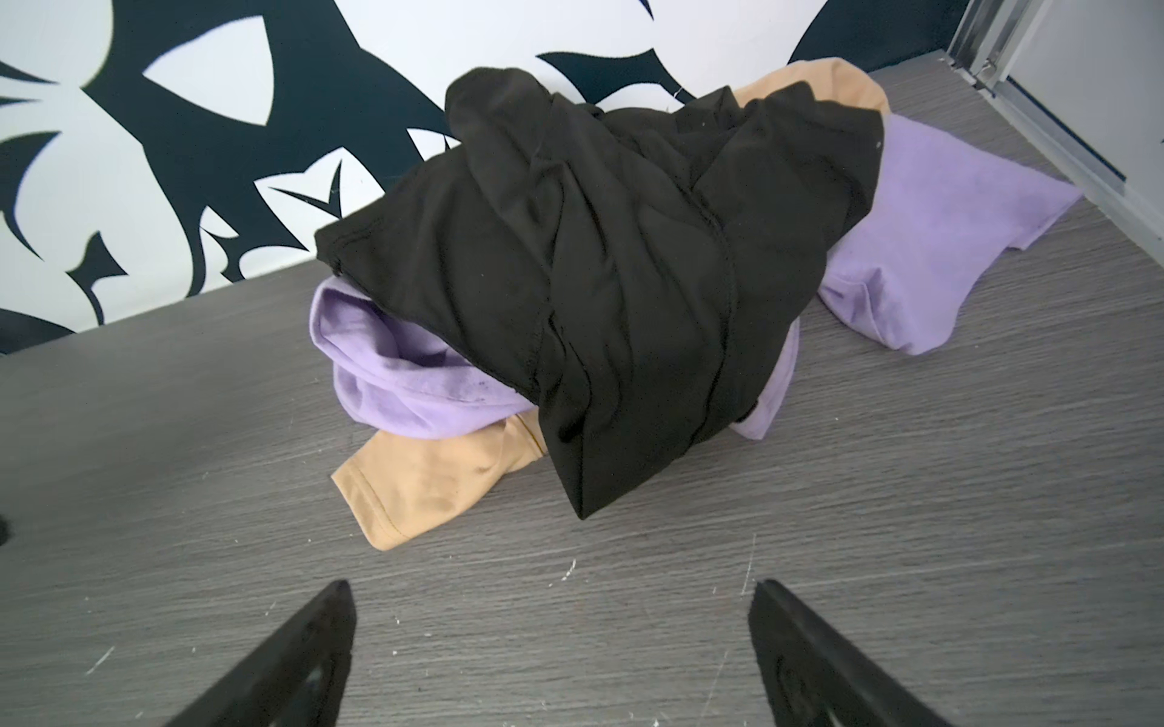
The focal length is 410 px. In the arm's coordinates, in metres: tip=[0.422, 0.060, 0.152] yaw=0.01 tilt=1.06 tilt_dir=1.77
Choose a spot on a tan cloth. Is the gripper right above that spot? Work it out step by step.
Tan cloth: at (410, 483)
Going straight down, the gripper lands at: (639, 620)
Error right in the picture ≈ -0.137 m
Error up in the picture ≈ 0.073 m
Picture right, in the arm's axes = (cos(yaw), sin(yaw)) = (cos(0.01), sin(0.01)) = (1.000, 0.010)
Picture up, in the arm's axes = (-sin(yaw), cos(yaw)) = (-0.010, 1.000)
Move = error right * picture right + error up * picture up = -0.137 * (1.000, 0.010) + 0.073 * (-0.010, 1.000) = (-0.138, 0.072) m
New position = tip + move = (0.422, 0.060) + (-0.138, 0.072) = (0.284, 0.132) m
Length of the move = sqrt((-0.138)^2 + 0.072^2) = 0.156 m
Lined up (within 0.02 m)? 0.156 >= 0.02, so no
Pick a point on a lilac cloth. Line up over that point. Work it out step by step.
Lilac cloth: at (410, 387)
Going straight down, the gripper lands at: (639, 620)
Error right in the picture ≈ -0.112 m
Error up in the picture ≈ 0.110 m
Picture right, in the arm's axes = (cos(yaw), sin(yaw)) = (cos(0.01), sin(0.01)) = (1.000, 0.010)
Picture up, in the arm's axes = (-sin(yaw), cos(yaw)) = (-0.010, 1.000)
Move = error right * picture right + error up * picture up = -0.112 * (1.000, 0.010) + 0.110 * (-0.010, 1.000) = (-0.113, 0.109) m
New position = tip + move = (0.422, 0.060) + (-0.113, 0.109) = (0.309, 0.169) m
Length of the move = sqrt((-0.113)^2 + 0.109^2) = 0.157 m
Already lined up (within 0.02 m)? 0.157 >= 0.02, so no
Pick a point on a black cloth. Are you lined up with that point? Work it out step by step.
Black cloth: at (604, 251)
Going straight down, the gripper lands at: (639, 620)
Error right in the picture ≈ 0.011 m, ignoring height (the point only appears left of the landing spot because of the viewpoint)
Error up in the picture ≈ 0.155 m
Picture right, in the arm's axes = (cos(yaw), sin(yaw)) = (cos(0.01), sin(0.01)) = (1.000, 0.010)
Picture up, in the arm's axes = (-sin(yaw), cos(yaw)) = (-0.010, 1.000)
Move = error right * picture right + error up * picture up = 0.011 * (1.000, 0.010) + 0.155 * (-0.010, 1.000) = (0.009, 0.155) m
New position = tip + move = (0.422, 0.060) + (0.009, 0.155) = (0.431, 0.215) m
Length of the move = sqrt(0.009^2 + 0.155^2) = 0.155 m
Lined up (within 0.02 m)? 0.155 >= 0.02, so no
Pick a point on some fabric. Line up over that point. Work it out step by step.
Fabric: at (959, 205)
Going straight down, the gripper lands at: (639, 620)
Error right in the picture ≈ 0.213 m
Error up in the picture ≈ 0.195 m
Picture right, in the arm's axes = (cos(yaw), sin(yaw)) = (cos(0.01), sin(0.01)) = (1.000, 0.010)
Picture up, in the arm's axes = (-sin(yaw), cos(yaw)) = (-0.010, 1.000)
Move = error right * picture right + error up * picture up = 0.213 * (1.000, 0.010) + 0.195 * (-0.010, 1.000) = (0.211, 0.197) m
New position = tip + move = (0.422, 0.060) + (0.211, 0.197) = (0.633, 0.257) m
Length of the move = sqrt(0.211^2 + 0.197^2) = 0.289 m
Already lined up (within 0.02 m)? 0.289 >= 0.02, so no
